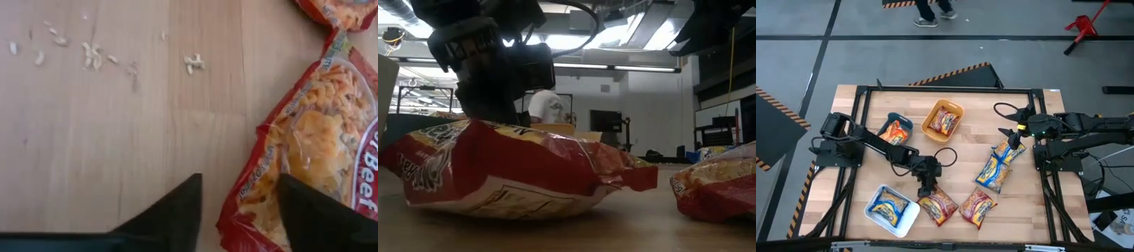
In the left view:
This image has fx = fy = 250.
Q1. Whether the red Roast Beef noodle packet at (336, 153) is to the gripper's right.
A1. Yes.

